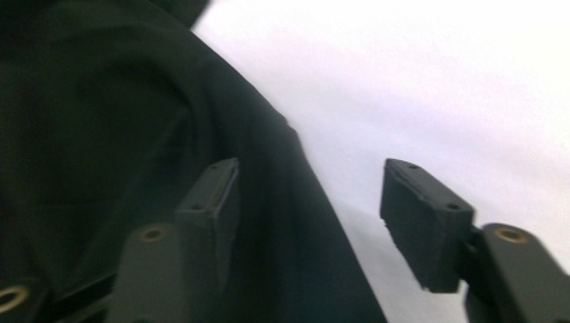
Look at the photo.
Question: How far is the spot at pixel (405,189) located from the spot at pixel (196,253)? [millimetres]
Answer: 60 millimetres or so.

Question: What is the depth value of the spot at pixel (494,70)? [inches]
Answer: Somewhere near 6.5 inches.

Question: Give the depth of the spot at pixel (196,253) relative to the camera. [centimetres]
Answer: I'd estimate 6.6 centimetres.

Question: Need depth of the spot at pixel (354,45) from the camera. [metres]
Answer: Looks like 0.178 metres.

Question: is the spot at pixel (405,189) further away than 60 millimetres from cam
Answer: Yes

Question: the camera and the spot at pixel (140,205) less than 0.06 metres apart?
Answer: No

